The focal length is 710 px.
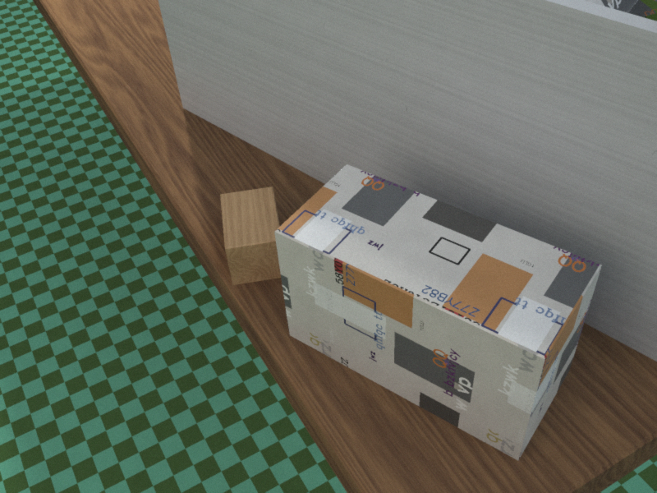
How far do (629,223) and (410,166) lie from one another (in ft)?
0.427

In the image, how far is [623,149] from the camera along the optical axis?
31.2 centimetres

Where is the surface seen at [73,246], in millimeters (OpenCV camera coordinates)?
(-485, 1, 1352)

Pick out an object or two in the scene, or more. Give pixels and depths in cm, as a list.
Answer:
- block (250, 235): 40.8 cm
- box (435, 303): 30.0 cm

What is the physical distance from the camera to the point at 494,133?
35.8cm

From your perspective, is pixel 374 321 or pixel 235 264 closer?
pixel 374 321

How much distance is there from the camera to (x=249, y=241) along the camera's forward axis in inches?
15.93

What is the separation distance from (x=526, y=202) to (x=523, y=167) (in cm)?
2.1

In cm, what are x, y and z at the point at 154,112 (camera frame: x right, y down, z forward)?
(-13.7, -10.5, 56.1)

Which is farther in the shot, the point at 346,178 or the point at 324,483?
the point at 324,483

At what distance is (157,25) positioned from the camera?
66.5 centimetres

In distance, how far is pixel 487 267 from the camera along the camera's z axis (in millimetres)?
313

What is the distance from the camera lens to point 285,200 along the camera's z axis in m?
0.476

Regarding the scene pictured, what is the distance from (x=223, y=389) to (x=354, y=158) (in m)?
0.732

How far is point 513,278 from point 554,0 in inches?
4.64

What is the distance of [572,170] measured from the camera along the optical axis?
1.109 ft

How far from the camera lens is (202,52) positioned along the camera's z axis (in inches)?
19.69

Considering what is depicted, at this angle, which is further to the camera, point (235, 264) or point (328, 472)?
point (328, 472)
